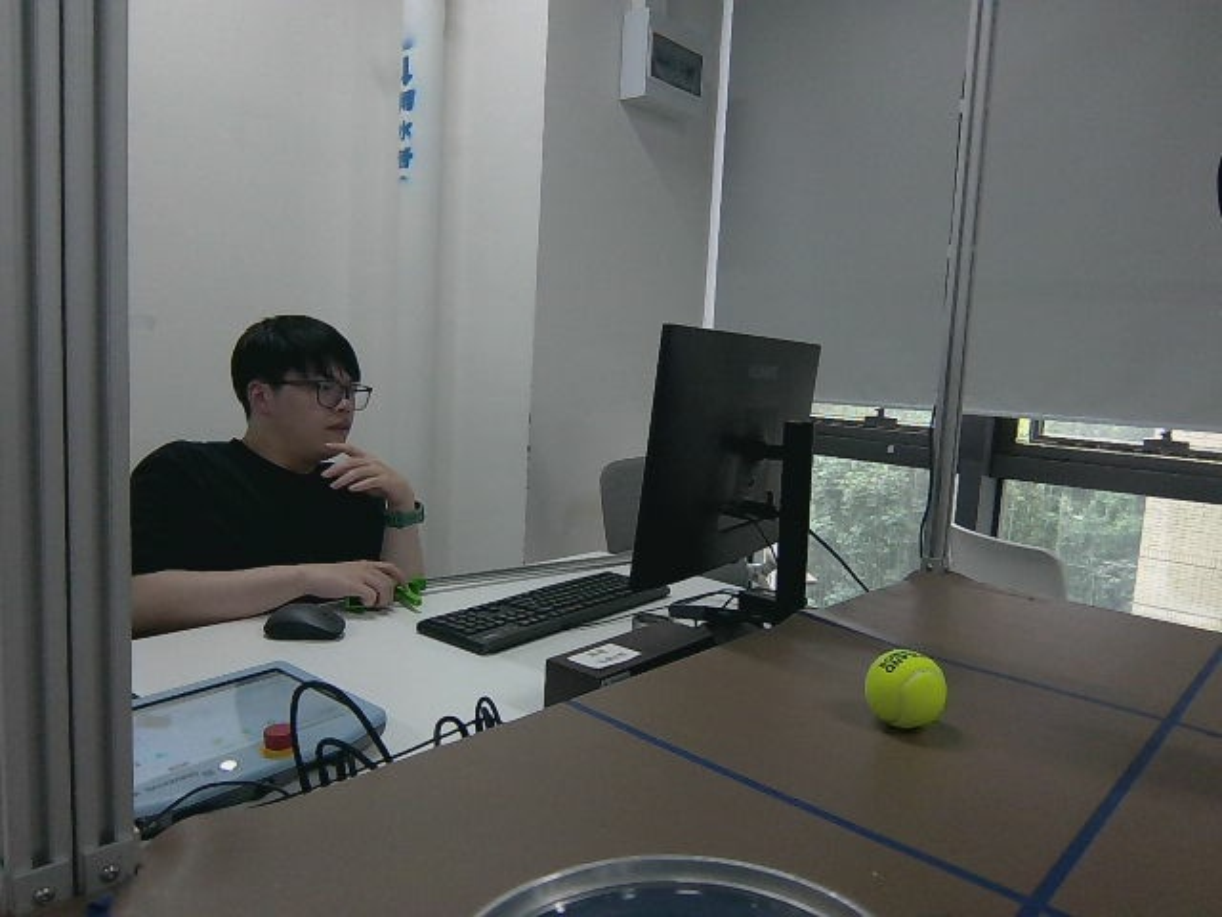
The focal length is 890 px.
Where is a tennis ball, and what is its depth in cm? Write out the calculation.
Pixel: (905, 682)
Edge pixels: (865, 688), (946, 688)
Span in the image = 946 − 865 = 81 px
Real span ≈ 6.6 cm
Depth = focal length × real span / span in the image = 890 × 6.6 / 81 = 72.5 cm
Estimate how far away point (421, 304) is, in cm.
258.8
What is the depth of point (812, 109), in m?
2.78
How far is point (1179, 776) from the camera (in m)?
0.71
